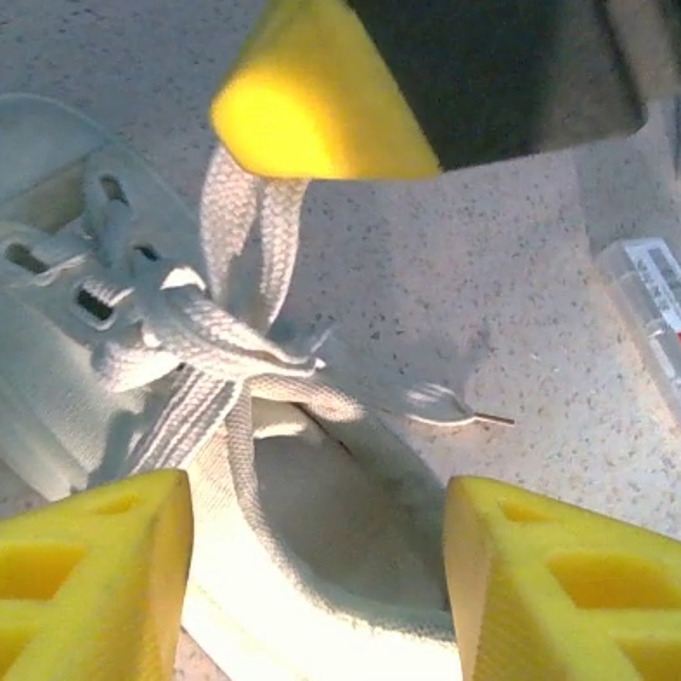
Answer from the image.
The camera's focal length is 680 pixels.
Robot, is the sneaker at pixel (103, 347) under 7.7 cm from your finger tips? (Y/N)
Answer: N.
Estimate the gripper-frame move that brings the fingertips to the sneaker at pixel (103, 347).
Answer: 6.0 cm left, then 3.2 cm down, then 8.7 cm forward.
